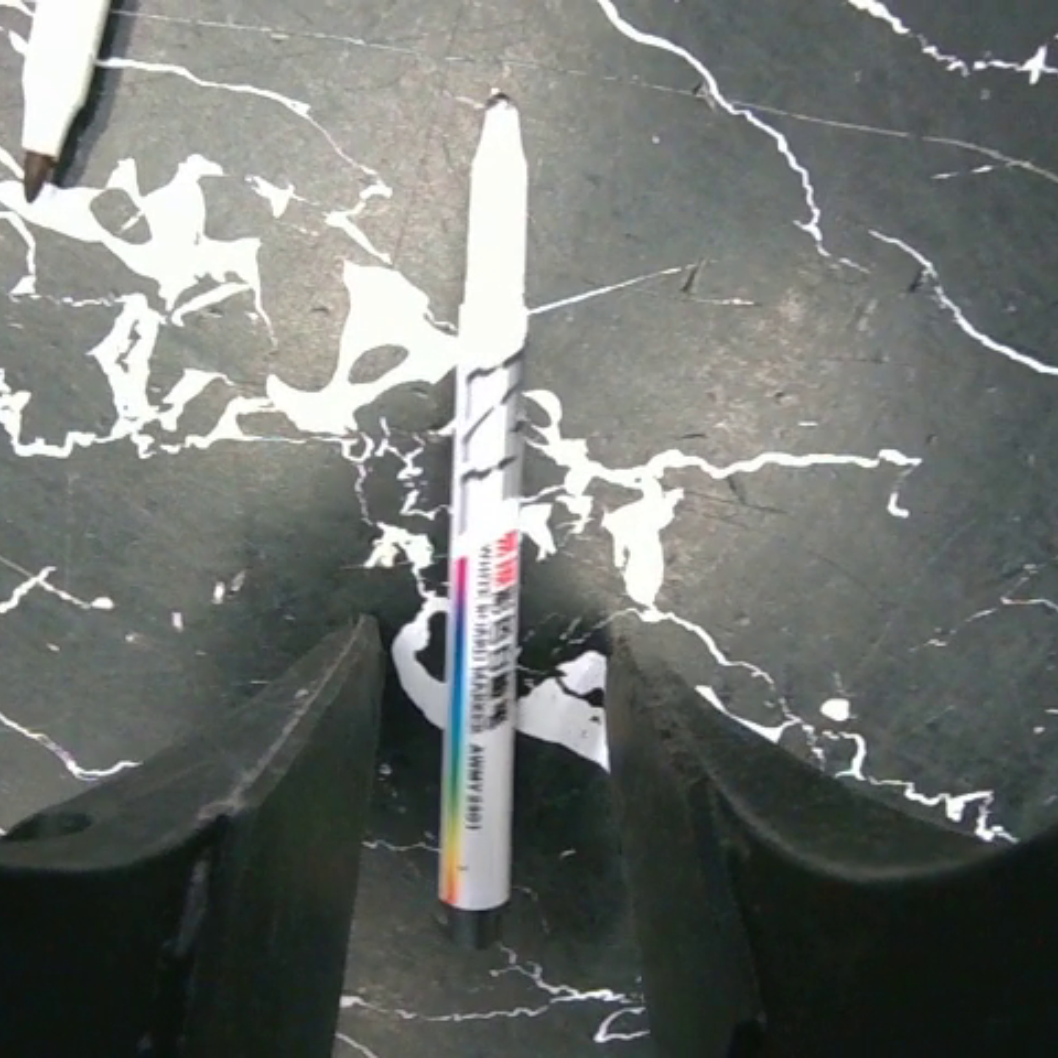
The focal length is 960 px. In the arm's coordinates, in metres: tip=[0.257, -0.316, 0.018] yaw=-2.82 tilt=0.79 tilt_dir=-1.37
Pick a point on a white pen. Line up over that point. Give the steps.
White pen: pixel (54, 115)
Going straight down, the gripper lands at: (488, 658)
Error right in the image ≈ -0.062 m
Error up in the image ≈ 0.079 m
Image right, in the arm's axes = (cos(yaw), sin(yaw)) = (cos(-2.82), sin(-2.82)) = (-0.949, -0.316)
Image up, in the arm's axes = (-sin(yaw), cos(yaw)) = (0.316, -0.949)
Move = error right * image right + error up * image up = -0.062 * (-0.949, -0.316) + 0.079 * (0.316, -0.949) = (0.084, -0.055) m
Goal = tip + move = (0.257, -0.316) + (0.084, -0.055) = (0.341, -0.371) m
Distance to move = sqrt(0.084^2 + (-0.055)^2) = 0.100 m
Already lined up (within 0.02 m)? 0.100 >= 0.02, so no
